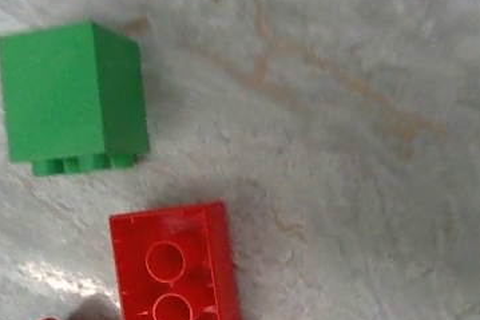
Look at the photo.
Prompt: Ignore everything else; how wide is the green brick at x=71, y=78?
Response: Close to 42 mm.

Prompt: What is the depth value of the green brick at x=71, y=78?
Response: Somewhere near 150 mm.

